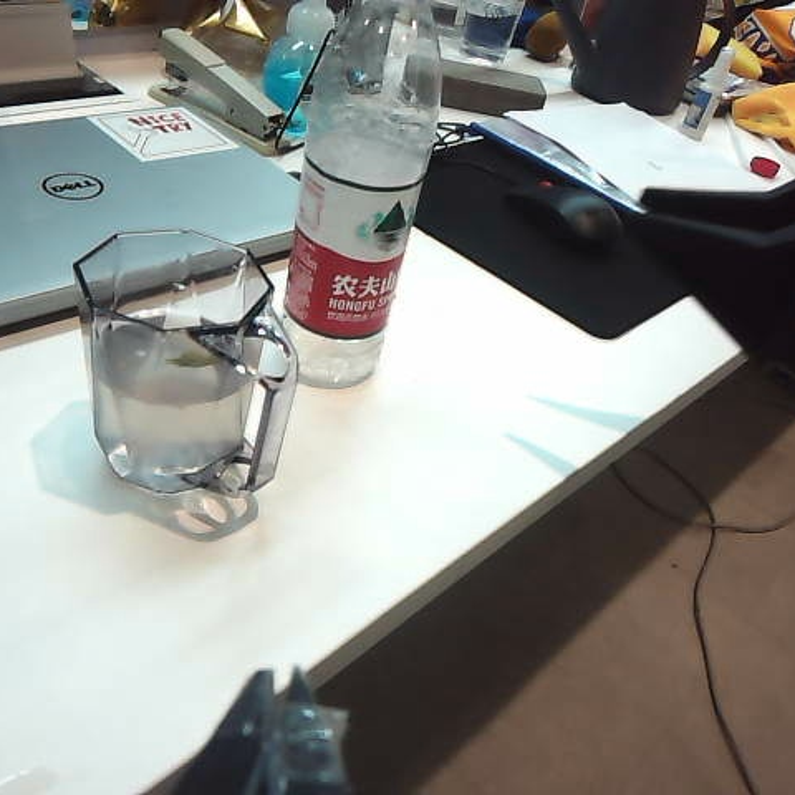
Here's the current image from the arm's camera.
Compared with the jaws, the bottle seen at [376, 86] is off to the right.
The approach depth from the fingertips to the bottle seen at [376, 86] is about 29.8cm.
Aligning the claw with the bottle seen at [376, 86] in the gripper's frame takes 1.7cm to the right and 3.8cm up.
